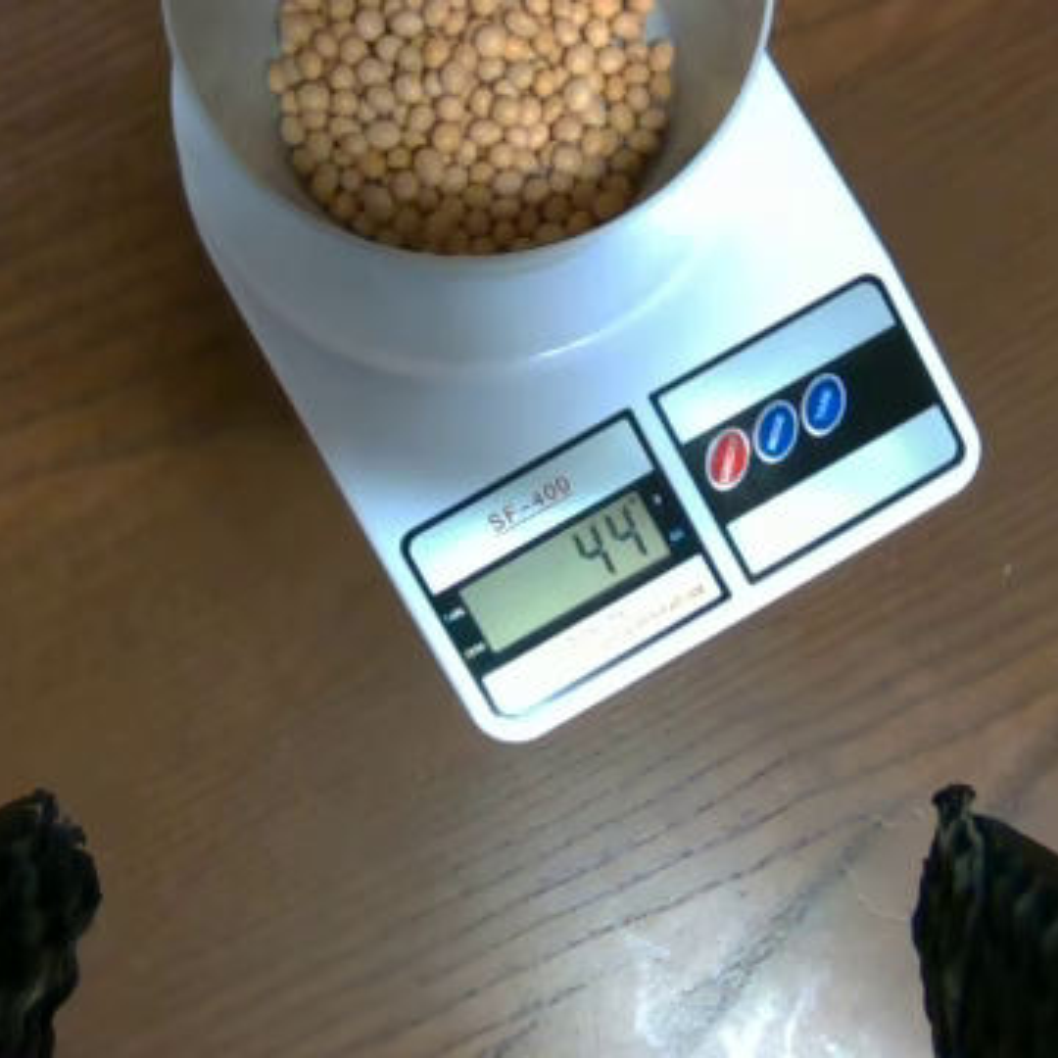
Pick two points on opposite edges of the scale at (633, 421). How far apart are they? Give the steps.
True span ≈ 15.0 cm
Edges: (301, 414), (815, 141)
Span in the image = √((815 − 301)² + (414 − 141)²) = 582 px
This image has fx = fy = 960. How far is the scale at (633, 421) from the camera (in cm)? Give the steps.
Depth = focal length × true span ÷ span in the image = 960 × 15.0 ÷ 582 = 24.7 cm
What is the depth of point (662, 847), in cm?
25.7
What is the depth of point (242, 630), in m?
0.259
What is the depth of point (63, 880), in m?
0.098
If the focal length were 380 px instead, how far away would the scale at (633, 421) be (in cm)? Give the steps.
Depth = focal length × true span ÷ span in the image = 380 × 15.0 ÷ 582 = 9.8 cm
